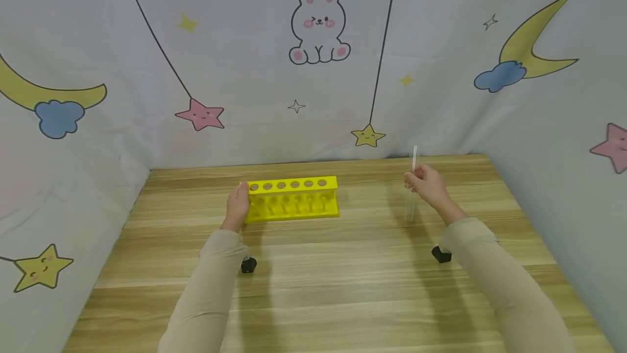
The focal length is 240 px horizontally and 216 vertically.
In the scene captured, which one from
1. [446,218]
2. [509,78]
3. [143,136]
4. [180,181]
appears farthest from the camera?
[180,181]

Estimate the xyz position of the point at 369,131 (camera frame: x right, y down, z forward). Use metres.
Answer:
(0.135, -0.130, 0.630)

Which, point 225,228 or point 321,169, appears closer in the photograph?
point 225,228

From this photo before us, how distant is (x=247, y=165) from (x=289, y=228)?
0.845ft

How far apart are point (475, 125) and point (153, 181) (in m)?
0.894

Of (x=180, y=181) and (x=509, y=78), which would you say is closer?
(x=509, y=78)

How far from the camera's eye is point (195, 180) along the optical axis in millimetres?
680

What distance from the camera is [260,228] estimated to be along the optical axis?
0.586 meters

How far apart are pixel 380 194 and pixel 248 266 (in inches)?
14.70

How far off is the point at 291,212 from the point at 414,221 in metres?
0.304

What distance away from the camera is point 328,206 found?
23.80 inches

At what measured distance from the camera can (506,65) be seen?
1.607 ft

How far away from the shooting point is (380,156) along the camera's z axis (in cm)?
72.4

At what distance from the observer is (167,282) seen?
1.726ft

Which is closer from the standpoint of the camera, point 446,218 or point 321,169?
point 446,218

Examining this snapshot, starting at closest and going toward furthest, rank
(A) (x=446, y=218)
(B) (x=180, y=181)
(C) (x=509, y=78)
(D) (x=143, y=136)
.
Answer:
(A) (x=446, y=218) < (C) (x=509, y=78) < (D) (x=143, y=136) < (B) (x=180, y=181)

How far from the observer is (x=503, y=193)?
2.068 feet

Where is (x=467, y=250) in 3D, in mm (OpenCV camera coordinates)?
(235, 129, 377)

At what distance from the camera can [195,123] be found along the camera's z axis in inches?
22.17

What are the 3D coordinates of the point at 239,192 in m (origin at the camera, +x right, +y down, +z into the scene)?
(-0.178, 0.040, 0.545)

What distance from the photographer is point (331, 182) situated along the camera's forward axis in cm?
56.1

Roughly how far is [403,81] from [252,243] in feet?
1.700

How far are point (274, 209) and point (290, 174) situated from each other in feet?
0.451
